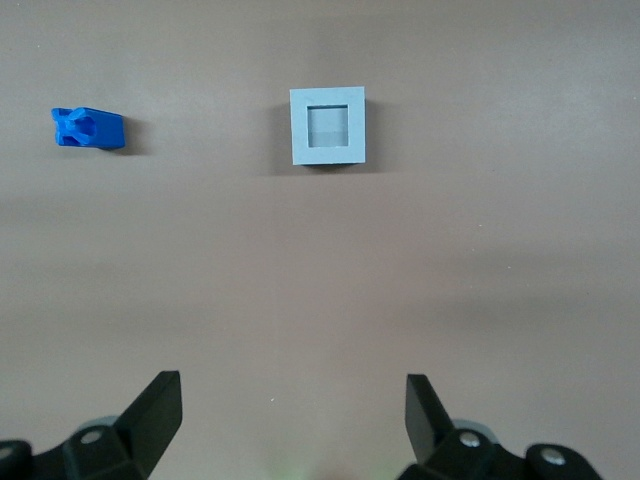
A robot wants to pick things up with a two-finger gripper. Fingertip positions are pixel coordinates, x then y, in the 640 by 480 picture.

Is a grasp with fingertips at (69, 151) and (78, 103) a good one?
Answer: Yes

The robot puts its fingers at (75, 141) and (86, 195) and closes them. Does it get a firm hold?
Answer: No

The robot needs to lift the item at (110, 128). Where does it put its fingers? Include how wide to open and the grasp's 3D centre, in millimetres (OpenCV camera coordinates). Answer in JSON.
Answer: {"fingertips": [[74, 101], [89, 156]], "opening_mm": 71, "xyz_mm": [-316, -145, 498]}

